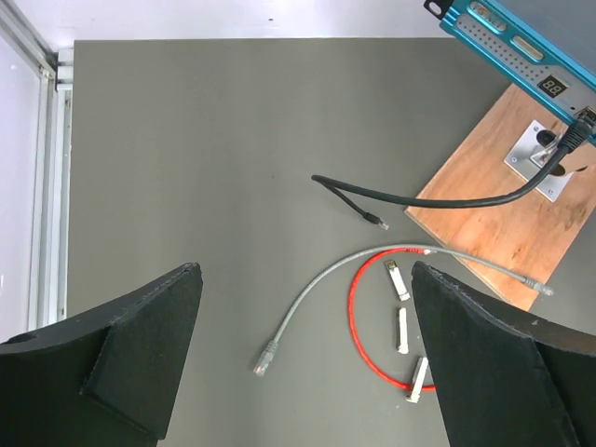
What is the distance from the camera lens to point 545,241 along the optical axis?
0.538 meters

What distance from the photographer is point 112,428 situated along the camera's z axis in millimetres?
85

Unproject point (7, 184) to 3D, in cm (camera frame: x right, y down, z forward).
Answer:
(-37.9, -5.0, 46.2)

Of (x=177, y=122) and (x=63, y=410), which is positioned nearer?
(x=63, y=410)

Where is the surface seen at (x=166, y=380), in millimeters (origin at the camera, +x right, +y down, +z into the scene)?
(-43, 50, 115)

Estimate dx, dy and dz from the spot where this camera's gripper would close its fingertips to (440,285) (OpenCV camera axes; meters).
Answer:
(0.044, 0.001, -0.030)

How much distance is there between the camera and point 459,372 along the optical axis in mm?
102

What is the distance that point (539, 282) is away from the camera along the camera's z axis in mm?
512

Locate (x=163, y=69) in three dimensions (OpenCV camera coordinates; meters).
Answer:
(-0.209, -0.232, 0.541)

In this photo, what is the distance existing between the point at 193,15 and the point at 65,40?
19.8 cm

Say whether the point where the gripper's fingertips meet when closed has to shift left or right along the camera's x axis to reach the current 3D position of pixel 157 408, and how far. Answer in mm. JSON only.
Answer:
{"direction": "left", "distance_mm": 45}

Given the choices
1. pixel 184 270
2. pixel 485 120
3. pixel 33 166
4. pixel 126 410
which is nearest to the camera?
pixel 126 410

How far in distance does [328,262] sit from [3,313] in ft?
1.342

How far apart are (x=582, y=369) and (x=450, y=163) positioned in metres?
0.537

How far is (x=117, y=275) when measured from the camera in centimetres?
46.6

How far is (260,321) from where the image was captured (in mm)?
474

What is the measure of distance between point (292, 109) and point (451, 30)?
292 mm

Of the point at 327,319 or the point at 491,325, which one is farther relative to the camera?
the point at 327,319

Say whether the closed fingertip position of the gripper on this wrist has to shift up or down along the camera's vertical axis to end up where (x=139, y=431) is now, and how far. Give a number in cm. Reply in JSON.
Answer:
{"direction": "down", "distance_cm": 3.7}

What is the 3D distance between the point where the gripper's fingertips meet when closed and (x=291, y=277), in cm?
34.7

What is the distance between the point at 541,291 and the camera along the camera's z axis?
0.513 metres

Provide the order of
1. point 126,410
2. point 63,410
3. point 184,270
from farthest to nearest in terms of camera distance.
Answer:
point 184,270
point 126,410
point 63,410

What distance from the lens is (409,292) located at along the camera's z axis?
0.504m

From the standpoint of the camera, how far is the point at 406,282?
0.509m

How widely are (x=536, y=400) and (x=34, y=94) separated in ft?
2.221

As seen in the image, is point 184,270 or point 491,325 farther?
point 184,270

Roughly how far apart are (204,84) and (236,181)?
0.528 ft
